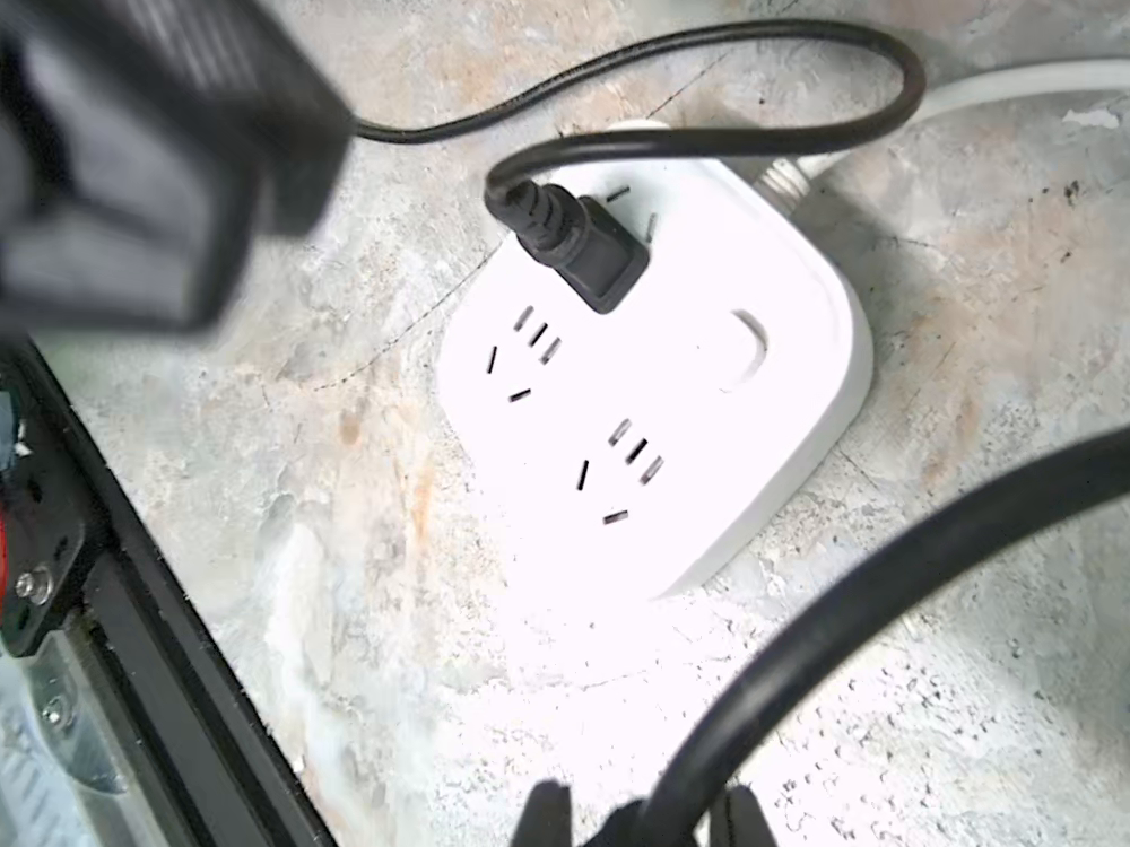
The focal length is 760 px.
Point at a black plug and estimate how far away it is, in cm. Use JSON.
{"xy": [565, 228], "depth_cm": 17.3}
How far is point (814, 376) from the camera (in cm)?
16.8
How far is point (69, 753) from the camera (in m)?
0.31
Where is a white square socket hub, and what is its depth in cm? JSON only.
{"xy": [649, 421], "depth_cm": 18.5}
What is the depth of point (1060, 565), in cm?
17.0
